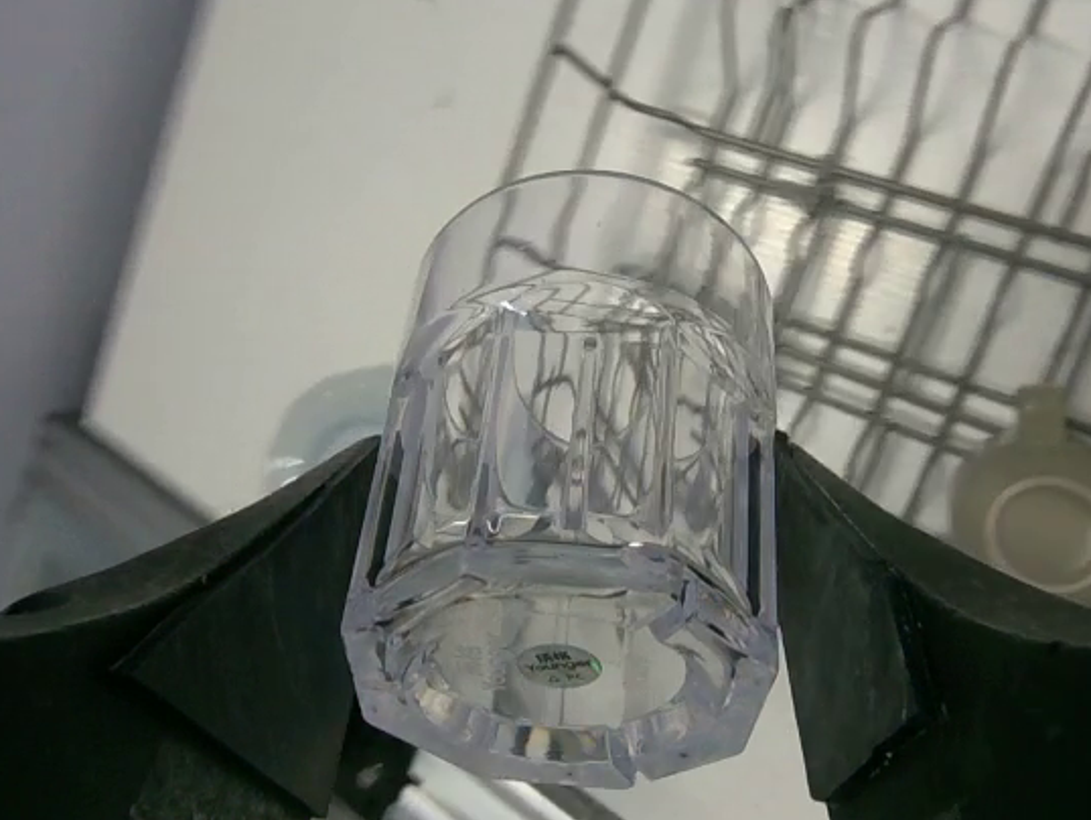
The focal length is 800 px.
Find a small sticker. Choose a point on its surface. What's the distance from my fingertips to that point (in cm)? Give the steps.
Where the fingertips would meet: pixel (575, 460), depth: about 14.9 cm
Small sticker: pixel (554, 664), depth: about 11.1 cm
Ahead = object depth - fingertip depth = 11.1 - 14.9 = -3.8 cm
Right of the fingertips: about -0.2 cm
Down from the fingertips: about 2.4 cm
Distance = sqrt(ahead^2 + right^2 + down^2) = sqrt((-3.8)^2 + (-0.2)^2 + 2.4^2) = 4.5 cm
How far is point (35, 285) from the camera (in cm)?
55.9
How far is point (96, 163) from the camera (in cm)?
56.1
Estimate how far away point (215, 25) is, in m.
0.54
